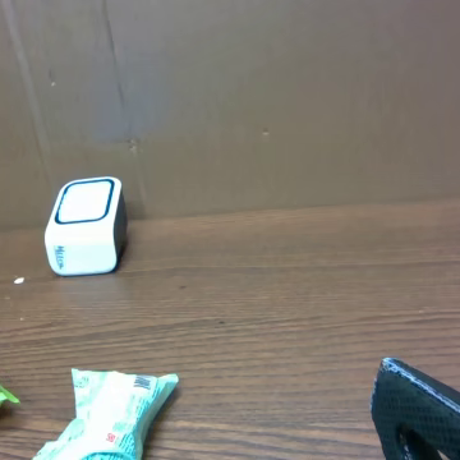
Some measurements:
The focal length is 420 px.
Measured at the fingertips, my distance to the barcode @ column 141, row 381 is 9 inches.
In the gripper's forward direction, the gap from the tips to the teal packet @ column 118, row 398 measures 6 inches.
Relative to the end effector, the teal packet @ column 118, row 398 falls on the left.
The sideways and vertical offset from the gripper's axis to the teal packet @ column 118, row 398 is 1 inch left and 6 inches down.
